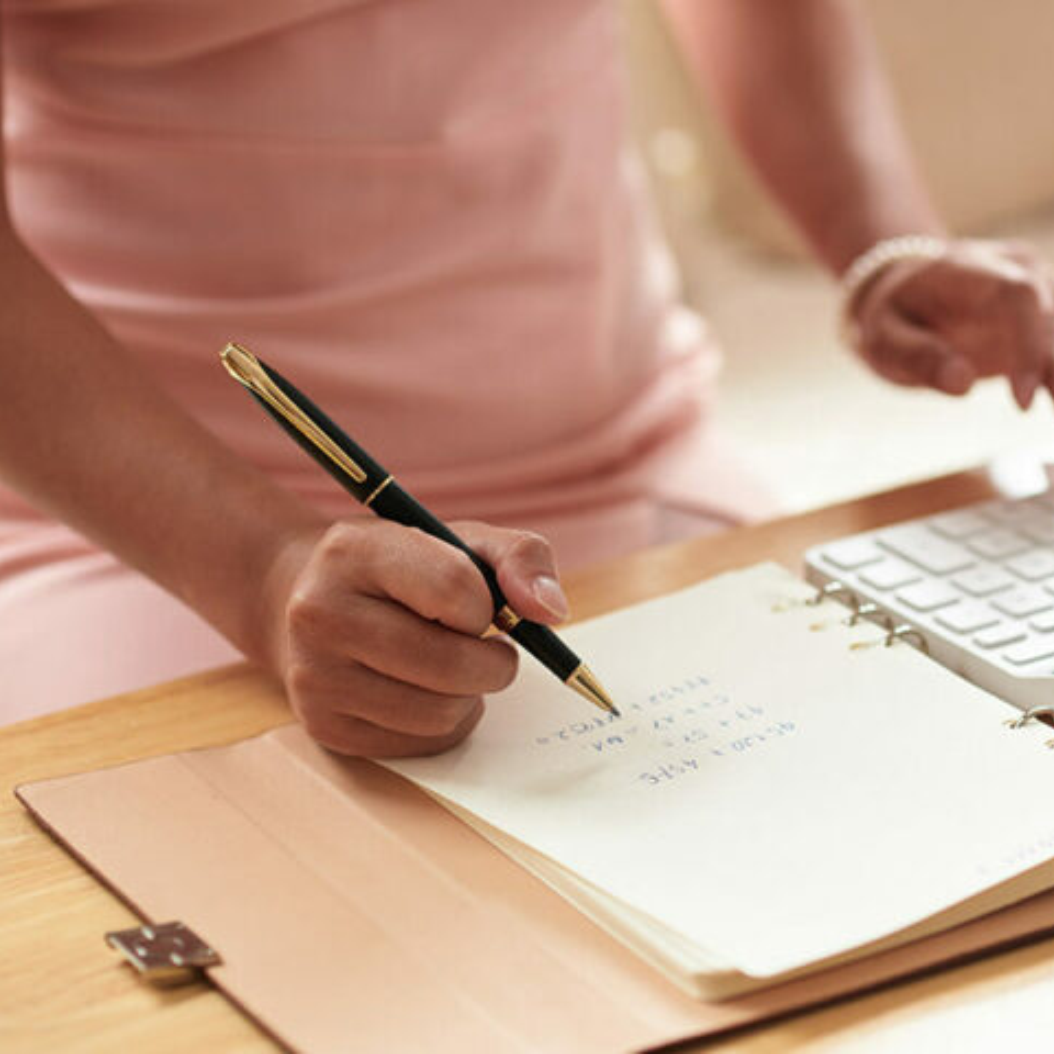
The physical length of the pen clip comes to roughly 4.7 centimetres.
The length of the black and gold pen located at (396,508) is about 13.2 centimetres.
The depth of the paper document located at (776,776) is 74.9 centimetres.
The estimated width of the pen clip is 0.5 centimetres.
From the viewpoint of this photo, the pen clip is 76.7 centimetres away.
